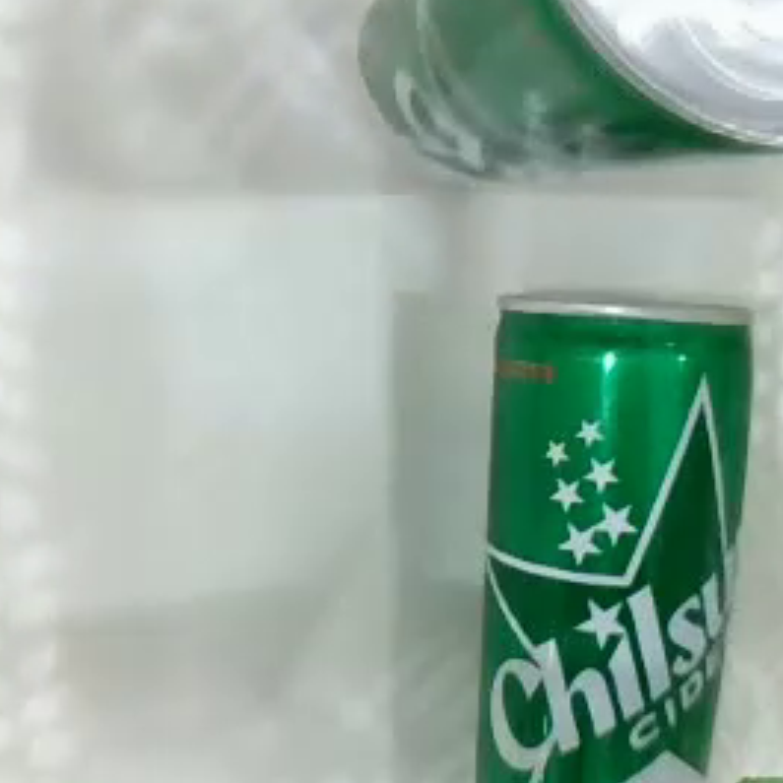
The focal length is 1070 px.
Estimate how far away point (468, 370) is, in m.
0.230
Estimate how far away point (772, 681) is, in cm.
26.3
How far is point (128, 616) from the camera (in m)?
0.231
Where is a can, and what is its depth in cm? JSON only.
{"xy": [621, 391], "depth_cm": 17.5}
